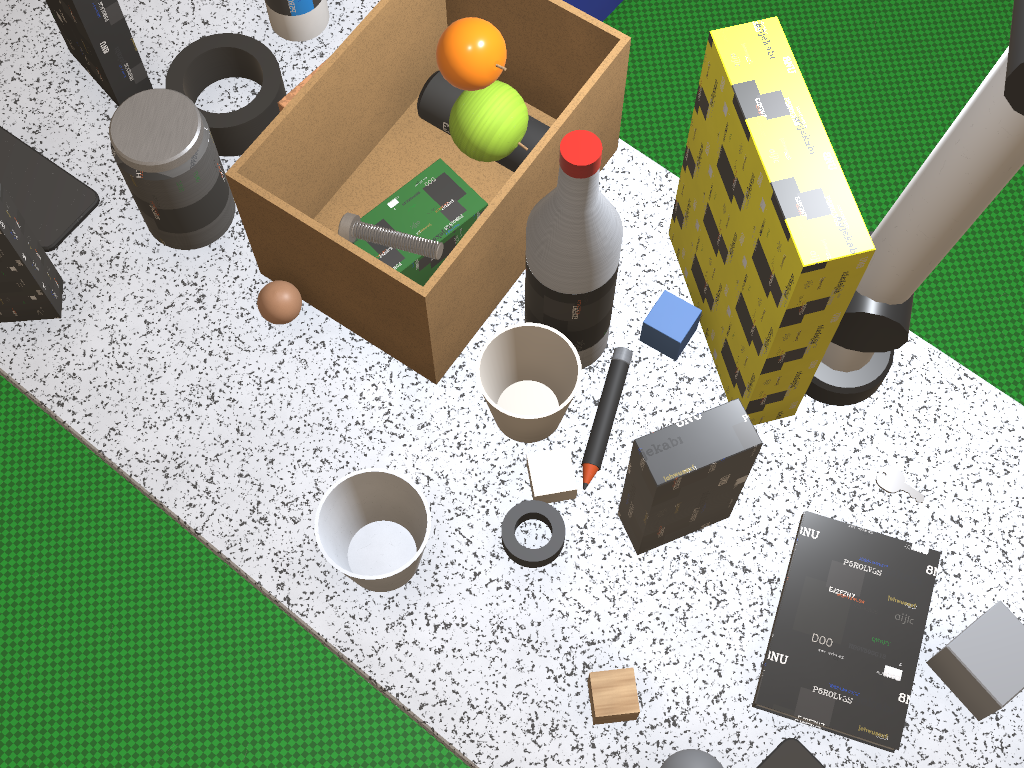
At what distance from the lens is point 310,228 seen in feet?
3.594

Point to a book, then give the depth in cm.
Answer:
(848, 631), 111.7 cm

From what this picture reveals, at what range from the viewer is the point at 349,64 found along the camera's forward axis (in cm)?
118.2

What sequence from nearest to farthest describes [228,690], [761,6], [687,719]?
1. [687,719]
2. [228,690]
3. [761,6]

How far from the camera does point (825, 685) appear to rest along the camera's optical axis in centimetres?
109.9

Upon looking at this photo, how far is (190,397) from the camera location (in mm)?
1218

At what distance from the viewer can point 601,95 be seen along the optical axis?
118.2 cm

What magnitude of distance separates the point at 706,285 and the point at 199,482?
1.547ft

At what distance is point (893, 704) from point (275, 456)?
55.5 cm

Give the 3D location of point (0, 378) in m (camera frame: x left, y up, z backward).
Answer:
(0.837, 0.009, -2.244)

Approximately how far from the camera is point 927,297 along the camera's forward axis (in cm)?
230.0

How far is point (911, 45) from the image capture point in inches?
98.74

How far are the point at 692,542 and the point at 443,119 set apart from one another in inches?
18.02

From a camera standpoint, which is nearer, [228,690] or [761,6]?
[228,690]

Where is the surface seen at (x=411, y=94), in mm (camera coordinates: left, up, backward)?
(97, 280, -1327)

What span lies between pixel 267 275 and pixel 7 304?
229 mm

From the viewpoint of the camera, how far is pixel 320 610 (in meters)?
1.140

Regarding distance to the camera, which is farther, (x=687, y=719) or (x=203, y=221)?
(x=203, y=221)

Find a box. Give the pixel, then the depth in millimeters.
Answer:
(764,221), 991 millimeters
